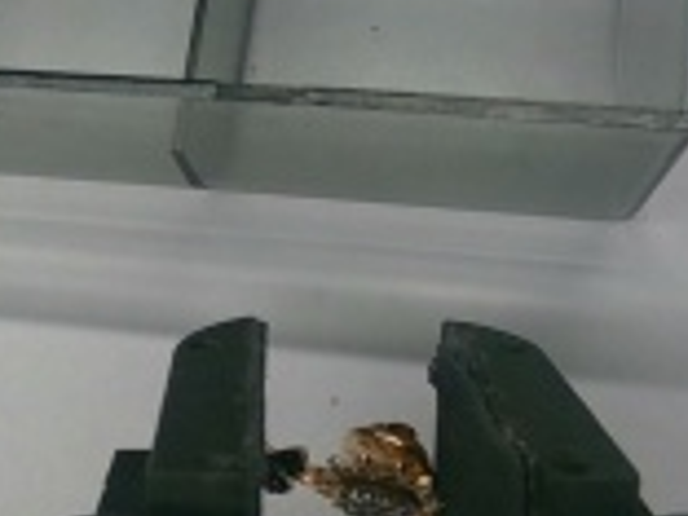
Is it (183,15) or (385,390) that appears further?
(183,15)

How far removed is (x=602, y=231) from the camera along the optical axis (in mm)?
147

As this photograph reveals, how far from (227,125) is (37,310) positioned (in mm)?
53

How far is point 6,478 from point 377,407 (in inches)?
2.28

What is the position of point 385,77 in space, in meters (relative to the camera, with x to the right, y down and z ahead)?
(0.006, -0.028, 0.156)

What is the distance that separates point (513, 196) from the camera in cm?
13.5

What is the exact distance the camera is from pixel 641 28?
13.6cm

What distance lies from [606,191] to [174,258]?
6.5cm

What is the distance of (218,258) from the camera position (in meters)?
0.150

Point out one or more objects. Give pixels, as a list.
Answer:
- clear plastic compartment box (218,134)
- small gold trinket (377,474)

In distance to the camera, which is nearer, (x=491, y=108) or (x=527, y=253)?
(x=491, y=108)

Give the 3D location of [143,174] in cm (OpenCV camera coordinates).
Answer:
(-3.0, -1.2, 14.3)

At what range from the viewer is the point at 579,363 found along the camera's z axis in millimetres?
142

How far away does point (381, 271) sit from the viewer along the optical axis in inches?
5.82

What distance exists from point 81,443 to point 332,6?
0.081 meters

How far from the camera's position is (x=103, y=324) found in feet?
0.486

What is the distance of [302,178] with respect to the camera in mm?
139

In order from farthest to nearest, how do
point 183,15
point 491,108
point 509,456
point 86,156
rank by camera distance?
point 183,15 → point 86,156 → point 491,108 → point 509,456
